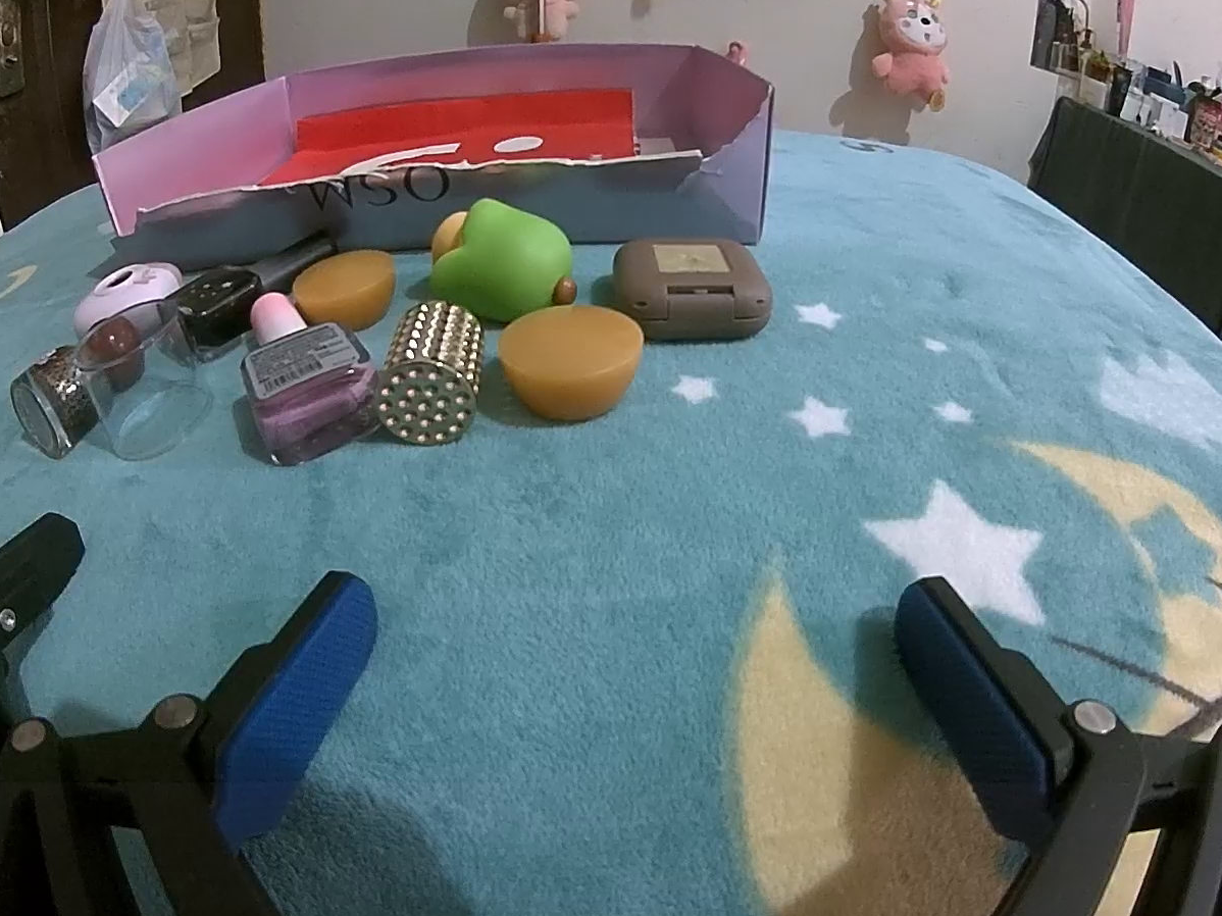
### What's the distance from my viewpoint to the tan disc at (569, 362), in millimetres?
151mm

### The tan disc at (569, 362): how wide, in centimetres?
3.4cm

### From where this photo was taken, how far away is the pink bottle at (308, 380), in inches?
5.4in

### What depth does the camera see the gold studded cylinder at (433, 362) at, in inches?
5.5in

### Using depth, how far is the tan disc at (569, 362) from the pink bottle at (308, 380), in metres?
0.065m

